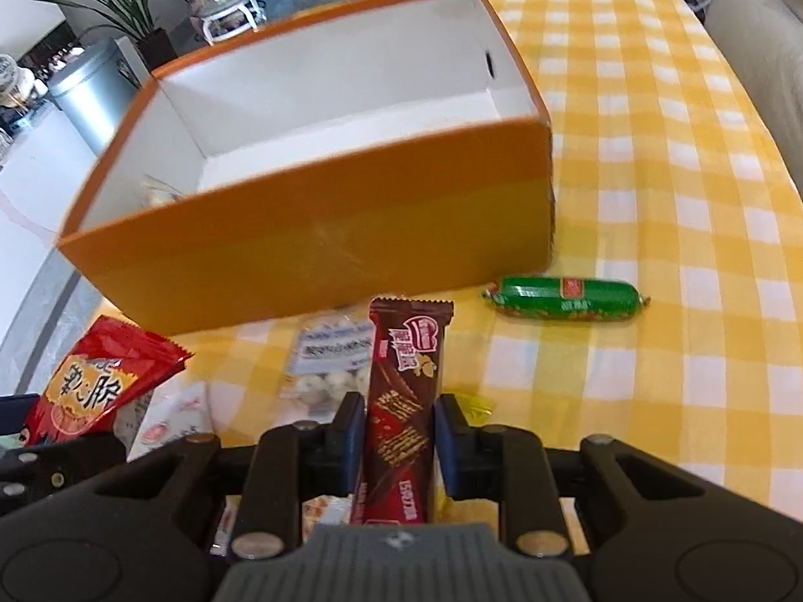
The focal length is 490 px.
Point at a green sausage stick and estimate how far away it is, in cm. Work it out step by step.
Pixel: (536, 297)
Edge pixels: (565, 319), (567, 278)
Span in pixels = √((567 - 565)² + (319 - 278)²) = 41 px
True span ≈ 2.3 cm
Distance = focal length × true span / span in pixels = 490 × 2.3 / 41 = 27.5 cm
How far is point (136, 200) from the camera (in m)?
0.334
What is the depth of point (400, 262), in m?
0.275
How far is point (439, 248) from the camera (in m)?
0.266
